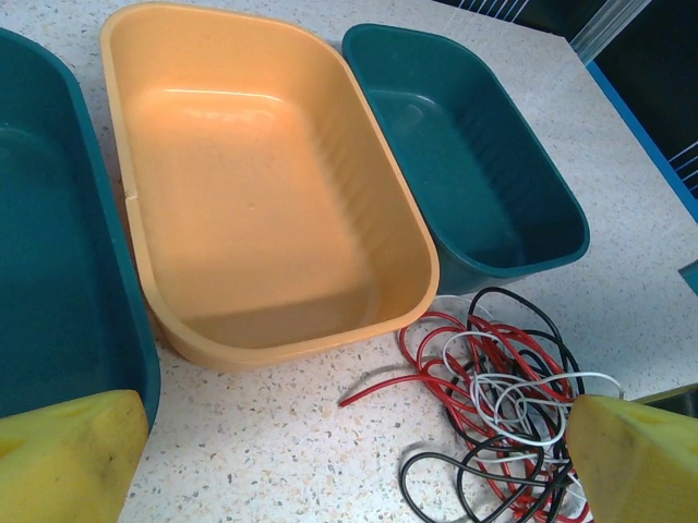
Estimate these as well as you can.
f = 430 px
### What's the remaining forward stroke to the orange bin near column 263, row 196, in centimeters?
Approx. 22.5 centimeters.

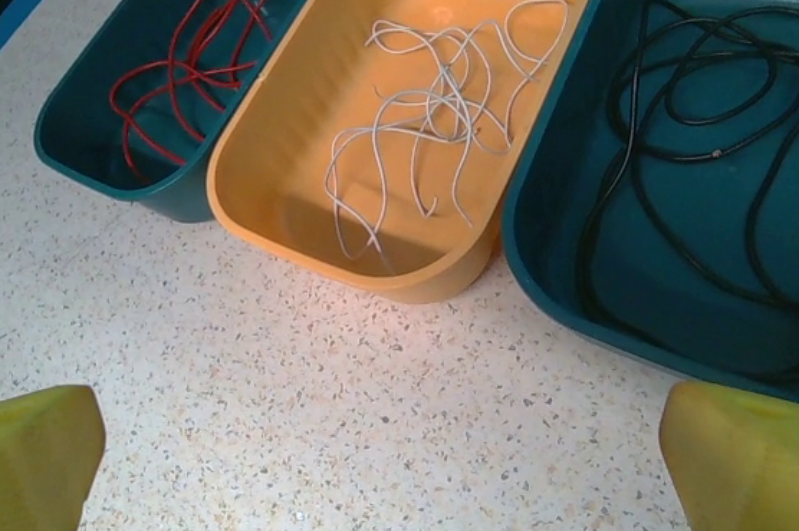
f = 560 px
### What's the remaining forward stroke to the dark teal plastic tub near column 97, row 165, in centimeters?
Approx. 31.5 centimeters.

